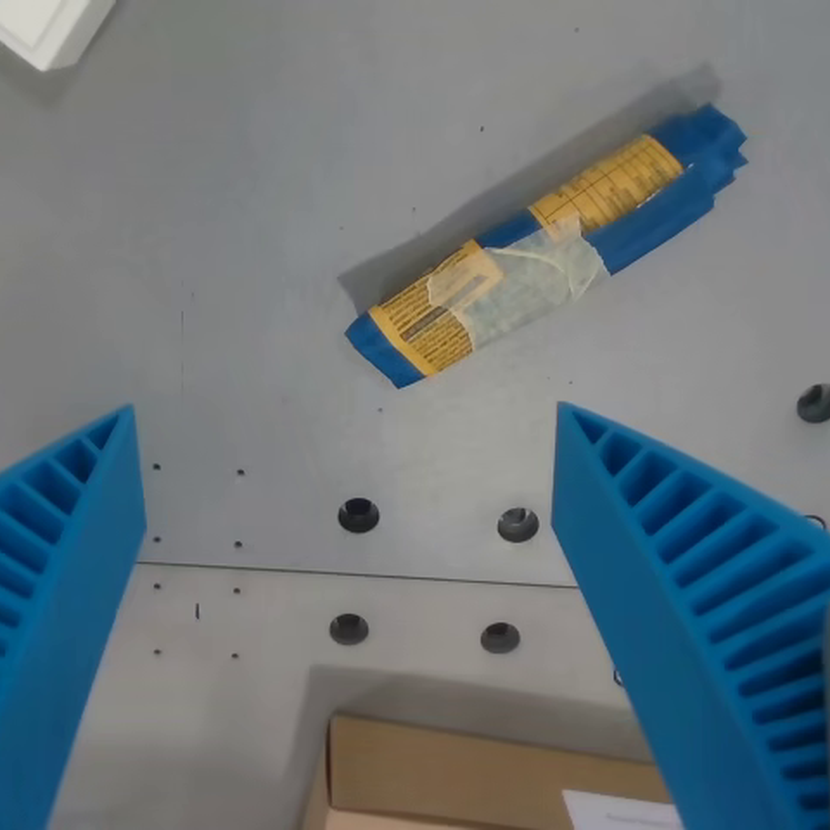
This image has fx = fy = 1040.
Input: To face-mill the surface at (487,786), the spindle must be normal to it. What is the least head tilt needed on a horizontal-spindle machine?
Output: About 0°.
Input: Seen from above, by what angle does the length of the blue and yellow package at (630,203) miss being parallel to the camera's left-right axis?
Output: About 31°.
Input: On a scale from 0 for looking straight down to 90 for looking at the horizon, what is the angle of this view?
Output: About 25°.
